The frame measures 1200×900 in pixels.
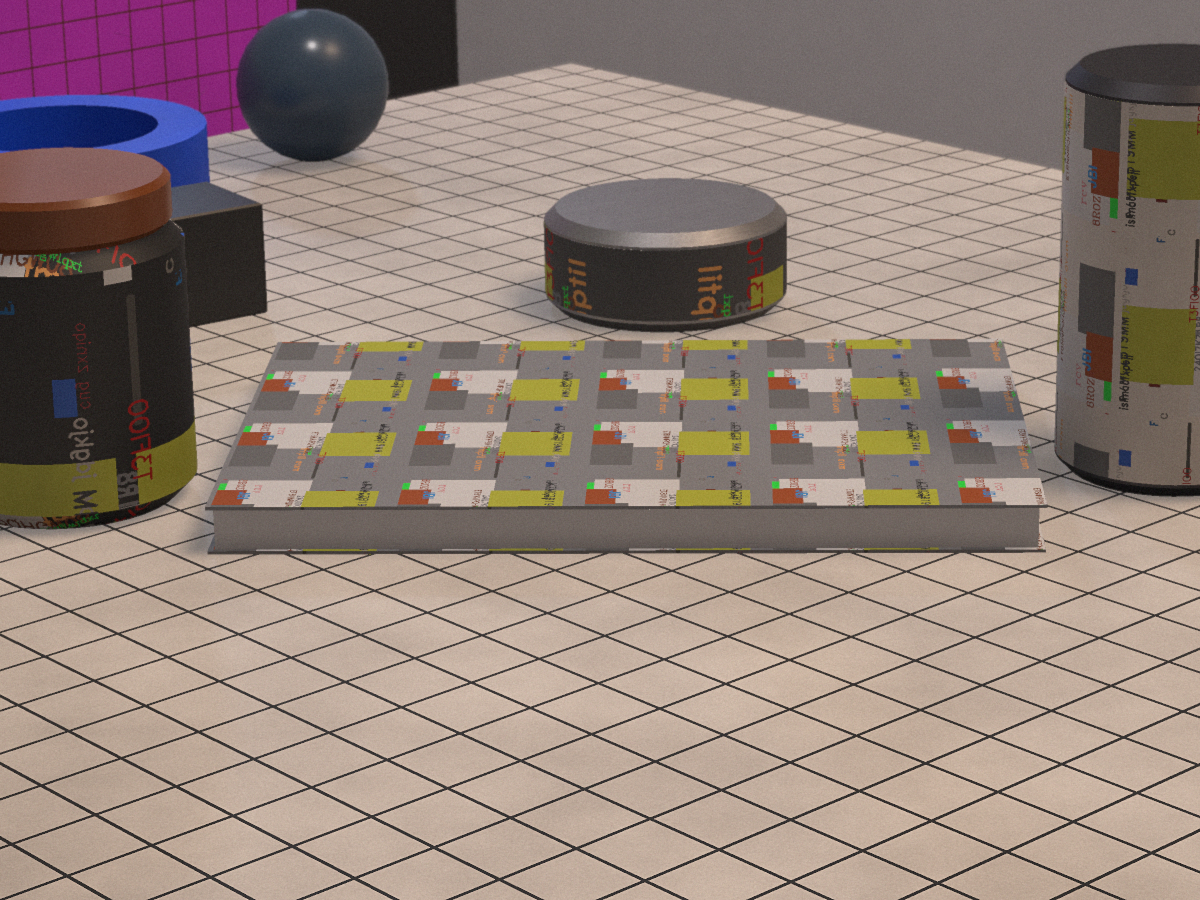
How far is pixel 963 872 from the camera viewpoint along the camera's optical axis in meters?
0.739

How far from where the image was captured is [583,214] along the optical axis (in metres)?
1.154

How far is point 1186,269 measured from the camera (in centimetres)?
94.6

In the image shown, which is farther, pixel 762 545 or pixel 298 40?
pixel 298 40

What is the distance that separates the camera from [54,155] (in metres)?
0.983

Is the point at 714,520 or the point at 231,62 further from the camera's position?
the point at 231,62

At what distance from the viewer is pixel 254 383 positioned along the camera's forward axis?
109.2cm

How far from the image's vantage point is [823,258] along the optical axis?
1226 millimetres

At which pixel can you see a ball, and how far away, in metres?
[312,85], 1.343 metres

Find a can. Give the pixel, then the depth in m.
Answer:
[665,254], 1.126 m

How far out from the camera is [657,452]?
974mm

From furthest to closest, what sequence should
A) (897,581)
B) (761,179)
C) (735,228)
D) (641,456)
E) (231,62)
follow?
(231,62) → (761,179) → (735,228) → (641,456) → (897,581)

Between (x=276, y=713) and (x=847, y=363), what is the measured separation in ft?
0.949

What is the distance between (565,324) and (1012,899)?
458 millimetres

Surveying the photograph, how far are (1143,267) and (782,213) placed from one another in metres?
0.233

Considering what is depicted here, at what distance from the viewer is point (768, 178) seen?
134.2cm

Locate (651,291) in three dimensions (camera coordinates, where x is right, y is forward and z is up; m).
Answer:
(0.017, 1.131, 0.054)

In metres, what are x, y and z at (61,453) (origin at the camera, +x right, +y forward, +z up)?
(-0.153, 0.948, -0.001)

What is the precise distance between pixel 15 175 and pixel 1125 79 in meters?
0.318
